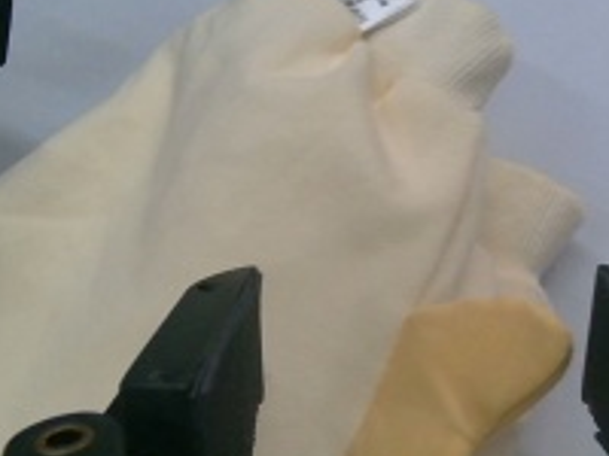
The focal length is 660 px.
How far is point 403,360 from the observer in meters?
0.11

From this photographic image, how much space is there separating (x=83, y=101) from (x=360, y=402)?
17.8 centimetres

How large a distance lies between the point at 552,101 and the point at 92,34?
0.18 metres

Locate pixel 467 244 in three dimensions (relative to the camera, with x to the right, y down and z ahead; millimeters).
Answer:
(32, 3, 129)

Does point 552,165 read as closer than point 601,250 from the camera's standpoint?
No

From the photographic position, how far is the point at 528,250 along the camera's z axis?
14.7 cm

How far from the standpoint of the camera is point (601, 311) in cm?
8.9

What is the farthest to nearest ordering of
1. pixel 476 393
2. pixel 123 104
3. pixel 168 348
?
pixel 123 104 → pixel 476 393 → pixel 168 348

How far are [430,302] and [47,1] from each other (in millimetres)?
247

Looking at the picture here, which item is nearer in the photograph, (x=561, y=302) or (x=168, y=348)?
(x=168, y=348)

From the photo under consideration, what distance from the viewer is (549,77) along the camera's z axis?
20.8 centimetres

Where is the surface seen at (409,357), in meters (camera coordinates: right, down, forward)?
(0.018, 0.023, 0.113)

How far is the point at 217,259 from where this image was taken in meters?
0.13

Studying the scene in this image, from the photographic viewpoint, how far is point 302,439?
11.6 centimetres

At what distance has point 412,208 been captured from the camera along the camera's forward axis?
12.7 centimetres

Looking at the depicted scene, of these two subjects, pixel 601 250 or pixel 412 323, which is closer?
pixel 412 323

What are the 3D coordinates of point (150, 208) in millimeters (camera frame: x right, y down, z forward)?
(-34, -4, 153)

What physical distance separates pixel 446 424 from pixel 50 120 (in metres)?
0.20

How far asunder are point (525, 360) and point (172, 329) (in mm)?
55

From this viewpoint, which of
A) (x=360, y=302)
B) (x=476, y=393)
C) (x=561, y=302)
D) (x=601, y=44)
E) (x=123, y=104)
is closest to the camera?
(x=476, y=393)

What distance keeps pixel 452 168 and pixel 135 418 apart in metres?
0.09

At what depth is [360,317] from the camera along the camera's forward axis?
0.12 m

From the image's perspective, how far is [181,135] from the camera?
155mm
